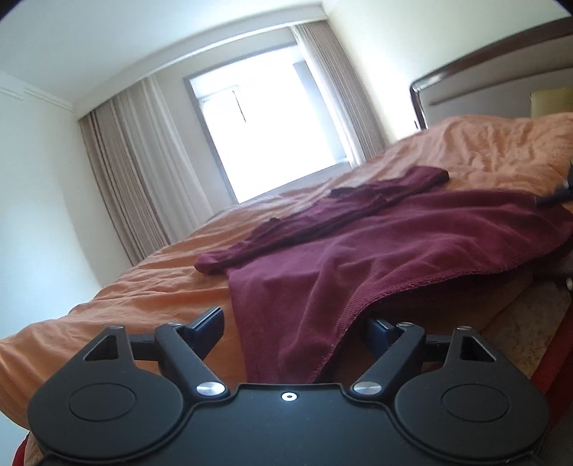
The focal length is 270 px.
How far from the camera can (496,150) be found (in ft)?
1.636

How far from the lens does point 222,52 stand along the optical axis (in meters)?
2.459

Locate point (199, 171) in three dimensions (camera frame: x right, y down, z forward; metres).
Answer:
(-0.982, -0.828, 2.718)

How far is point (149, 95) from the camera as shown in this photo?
7.683ft

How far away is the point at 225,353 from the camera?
20.2cm

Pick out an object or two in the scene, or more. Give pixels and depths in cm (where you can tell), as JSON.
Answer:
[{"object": "wooden headboard", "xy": [466, 75], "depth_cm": 115.9}, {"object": "bright window", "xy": [272, 136]}, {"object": "orange bedspread", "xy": [150, 290]}, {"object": "folded sleeve", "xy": [322, 219], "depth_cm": 46.9}]

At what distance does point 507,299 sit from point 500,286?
0.066 feet

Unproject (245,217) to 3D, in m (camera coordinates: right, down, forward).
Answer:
(-0.128, -0.090, 0.774)

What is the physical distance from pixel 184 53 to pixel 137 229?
2.004m

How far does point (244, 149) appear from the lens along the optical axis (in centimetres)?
325.5

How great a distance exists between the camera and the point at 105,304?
1.187 ft

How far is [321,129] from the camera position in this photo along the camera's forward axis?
327.1 centimetres

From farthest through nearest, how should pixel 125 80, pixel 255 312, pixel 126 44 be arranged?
pixel 125 80
pixel 126 44
pixel 255 312

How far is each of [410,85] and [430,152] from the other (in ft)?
4.982

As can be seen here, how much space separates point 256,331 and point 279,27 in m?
3.397

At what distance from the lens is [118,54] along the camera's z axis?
5.608 ft

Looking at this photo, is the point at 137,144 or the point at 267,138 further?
the point at 267,138
